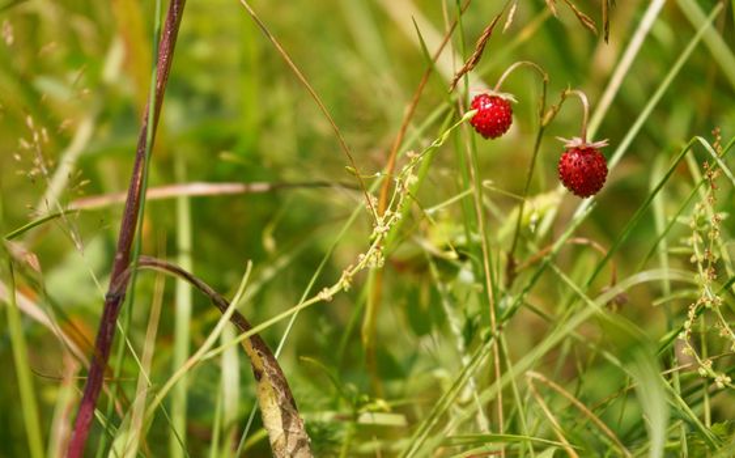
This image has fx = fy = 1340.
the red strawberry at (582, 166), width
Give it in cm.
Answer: 1.0 cm
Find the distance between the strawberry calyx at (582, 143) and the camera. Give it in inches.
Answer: 11.5 in
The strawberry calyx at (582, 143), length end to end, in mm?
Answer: 12 mm
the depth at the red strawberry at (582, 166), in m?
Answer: 0.289 m
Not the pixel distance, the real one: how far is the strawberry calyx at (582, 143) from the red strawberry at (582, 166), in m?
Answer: 0.007 m
